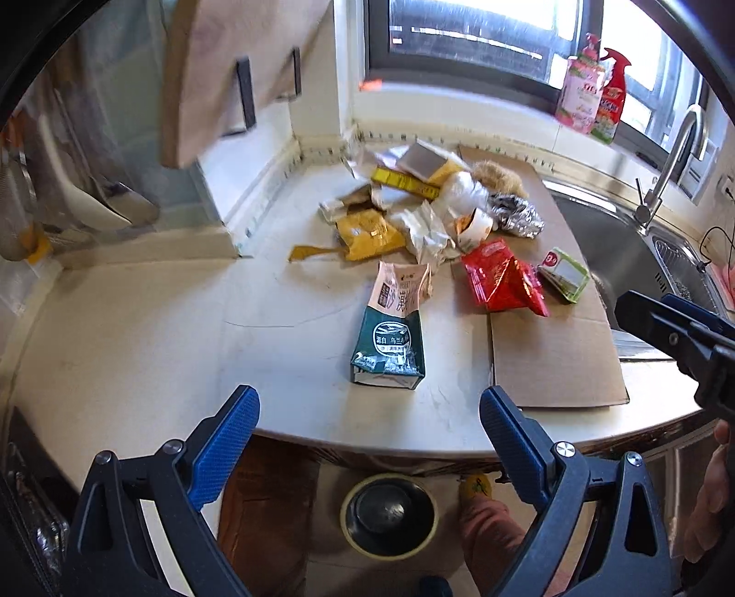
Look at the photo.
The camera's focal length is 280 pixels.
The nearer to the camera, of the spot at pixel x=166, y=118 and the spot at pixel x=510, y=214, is the spot at pixel x=166, y=118.
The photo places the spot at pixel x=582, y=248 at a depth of 20.6 inches.
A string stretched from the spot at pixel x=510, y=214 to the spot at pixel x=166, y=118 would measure 13.7 inches.
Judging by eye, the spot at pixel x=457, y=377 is 8.8 inches from the camera.
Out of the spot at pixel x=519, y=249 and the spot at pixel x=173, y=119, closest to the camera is the spot at pixel x=173, y=119.
